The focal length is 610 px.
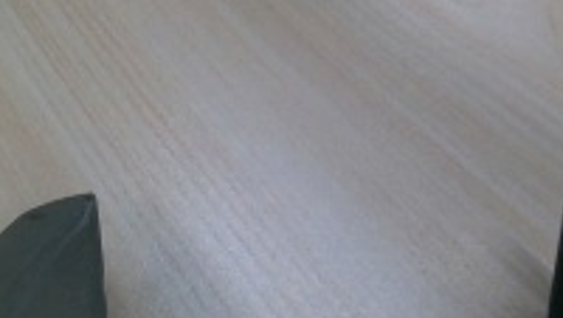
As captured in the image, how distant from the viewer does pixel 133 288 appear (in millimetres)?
105

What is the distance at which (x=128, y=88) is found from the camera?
12.9cm

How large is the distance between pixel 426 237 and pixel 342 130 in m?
0.028

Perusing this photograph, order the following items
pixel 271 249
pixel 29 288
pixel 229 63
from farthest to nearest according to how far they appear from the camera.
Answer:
1. pixel 229 63
2. pixel 271 249
3. pixel 29 288

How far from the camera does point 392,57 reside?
13.4 centimetres

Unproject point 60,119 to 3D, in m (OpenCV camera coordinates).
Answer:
(-0.045, -0.008, 0.125)

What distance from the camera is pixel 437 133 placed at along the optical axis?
123 mm

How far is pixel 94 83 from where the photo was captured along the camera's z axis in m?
0.130

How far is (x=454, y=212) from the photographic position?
114 millimetres

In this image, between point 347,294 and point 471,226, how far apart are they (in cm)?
2.7

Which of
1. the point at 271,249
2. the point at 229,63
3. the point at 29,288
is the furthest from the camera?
the point at 229,63

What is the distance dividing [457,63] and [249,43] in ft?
0.148

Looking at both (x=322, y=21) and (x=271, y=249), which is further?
(x=322, y=21)

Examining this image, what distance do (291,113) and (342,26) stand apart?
0.027 meters

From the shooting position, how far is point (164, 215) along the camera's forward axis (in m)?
0.113

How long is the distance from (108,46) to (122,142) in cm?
2.6

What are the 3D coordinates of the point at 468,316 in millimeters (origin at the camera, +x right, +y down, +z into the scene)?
(32, 27, 103)

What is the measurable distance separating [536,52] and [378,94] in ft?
0.122

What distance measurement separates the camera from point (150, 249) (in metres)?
0.110

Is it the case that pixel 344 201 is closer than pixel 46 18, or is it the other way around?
pixel 344 201

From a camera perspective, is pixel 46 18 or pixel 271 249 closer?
pixel 271 249

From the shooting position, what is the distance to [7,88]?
129mm

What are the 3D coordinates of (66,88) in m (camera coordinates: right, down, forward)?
(-0.045, -0.015, 0.129)
